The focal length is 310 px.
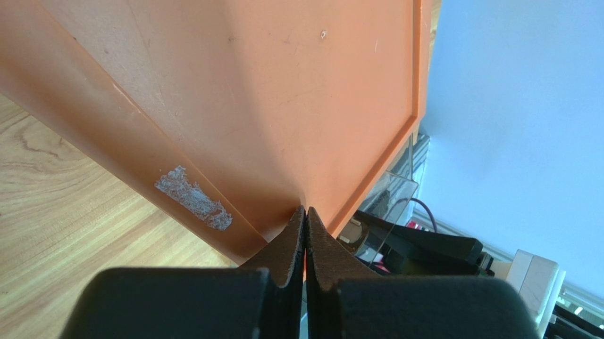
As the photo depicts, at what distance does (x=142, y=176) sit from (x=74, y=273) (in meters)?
0.209

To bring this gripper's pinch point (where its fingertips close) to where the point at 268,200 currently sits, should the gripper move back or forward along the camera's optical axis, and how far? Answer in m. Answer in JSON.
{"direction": "back", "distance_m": 0.019}

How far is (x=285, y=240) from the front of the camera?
4.00 inches

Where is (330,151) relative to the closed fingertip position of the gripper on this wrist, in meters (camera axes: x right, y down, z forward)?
(0.013, -0.030, 0.004)

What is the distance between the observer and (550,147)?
1.953ft

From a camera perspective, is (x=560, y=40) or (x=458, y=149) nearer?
(x=560, y=40)

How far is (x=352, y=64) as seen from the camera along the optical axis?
5.47 inches

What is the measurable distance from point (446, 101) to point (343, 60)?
0.629 m

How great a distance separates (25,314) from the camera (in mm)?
211

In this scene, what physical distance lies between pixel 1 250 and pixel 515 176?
2.678 ft

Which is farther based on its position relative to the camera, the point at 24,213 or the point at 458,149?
the point at 458,149

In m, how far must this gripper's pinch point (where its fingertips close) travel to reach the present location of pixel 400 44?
0.104

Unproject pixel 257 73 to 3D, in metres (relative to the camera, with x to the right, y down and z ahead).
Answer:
(-0.016, -0.033, 0.101)

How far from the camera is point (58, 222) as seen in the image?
203 millimetres

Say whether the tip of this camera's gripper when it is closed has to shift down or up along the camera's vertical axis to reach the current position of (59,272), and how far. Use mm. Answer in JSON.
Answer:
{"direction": "down", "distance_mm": 53}

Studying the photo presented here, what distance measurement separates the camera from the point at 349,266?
82 mm

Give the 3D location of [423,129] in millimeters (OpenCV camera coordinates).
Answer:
(290, -107, 758)

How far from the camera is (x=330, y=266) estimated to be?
0.081 metres

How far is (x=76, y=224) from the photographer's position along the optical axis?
0.212 metres

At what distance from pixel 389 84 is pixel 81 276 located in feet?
0.852

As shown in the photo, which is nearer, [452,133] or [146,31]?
[146,31]

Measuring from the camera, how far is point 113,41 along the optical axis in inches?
2.62

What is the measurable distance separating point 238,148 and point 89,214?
0.576ft

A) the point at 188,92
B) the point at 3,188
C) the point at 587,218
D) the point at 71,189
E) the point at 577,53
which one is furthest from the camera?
the point at 587,218

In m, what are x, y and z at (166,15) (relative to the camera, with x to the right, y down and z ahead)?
(-0.034, -0.038, 0.074)

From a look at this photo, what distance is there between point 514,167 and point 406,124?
0.598 metres

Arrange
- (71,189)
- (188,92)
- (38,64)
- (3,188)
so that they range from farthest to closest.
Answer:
(71,189)
(3,188)
(188,92)
(38,64)
